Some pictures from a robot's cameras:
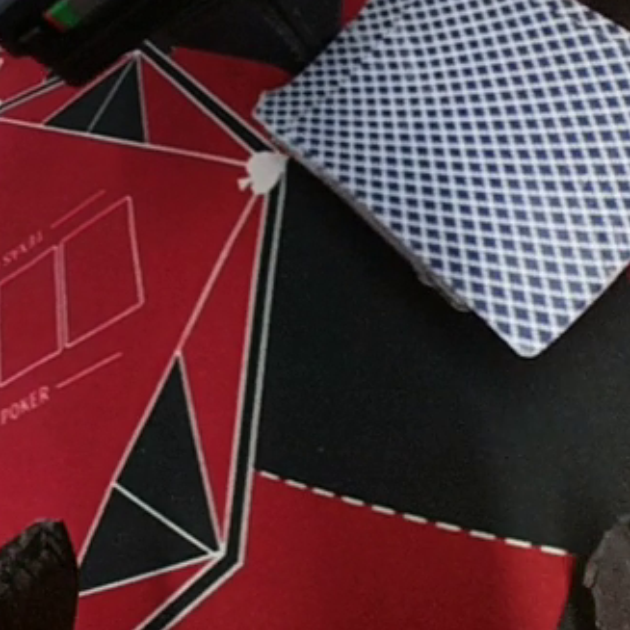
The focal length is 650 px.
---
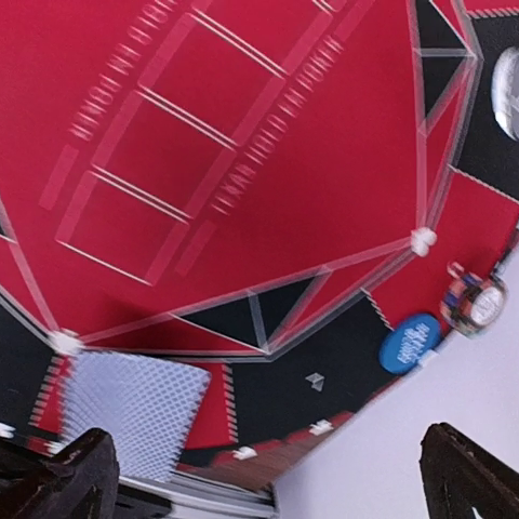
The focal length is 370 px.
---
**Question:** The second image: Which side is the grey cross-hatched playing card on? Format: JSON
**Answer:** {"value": "left"}

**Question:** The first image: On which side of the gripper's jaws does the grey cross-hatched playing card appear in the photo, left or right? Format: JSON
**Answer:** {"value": "right"}

